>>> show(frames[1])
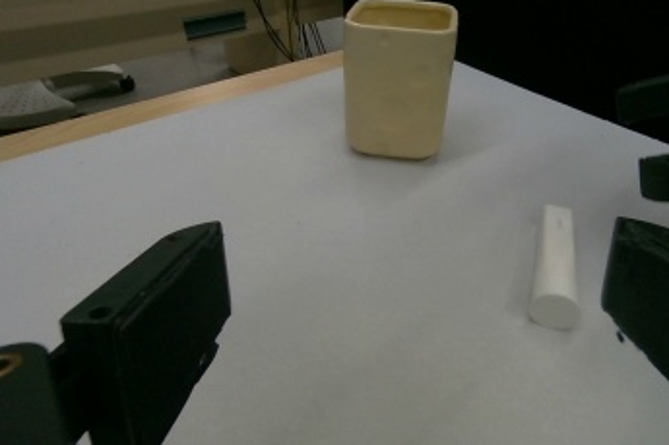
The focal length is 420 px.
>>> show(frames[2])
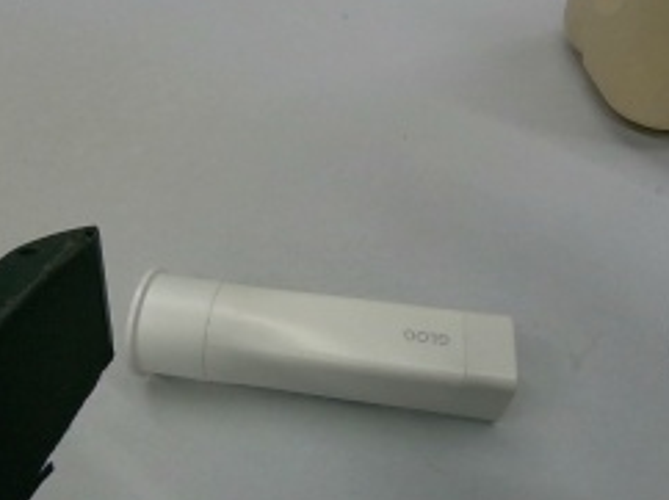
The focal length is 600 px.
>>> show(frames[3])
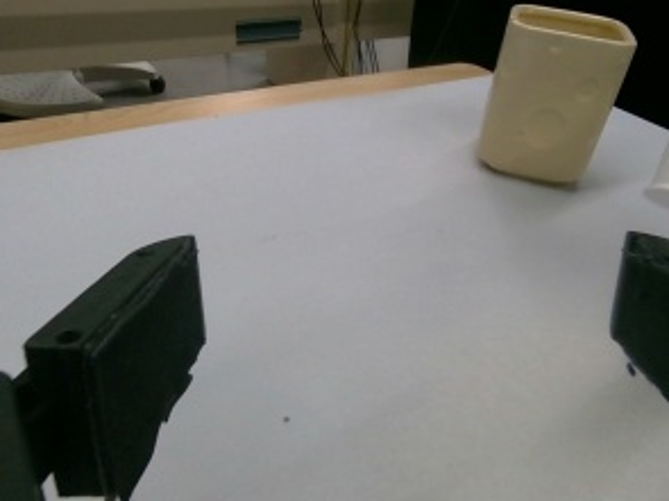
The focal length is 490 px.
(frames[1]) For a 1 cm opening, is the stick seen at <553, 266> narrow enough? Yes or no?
no

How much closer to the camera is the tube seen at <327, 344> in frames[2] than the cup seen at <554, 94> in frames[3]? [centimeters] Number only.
19.7

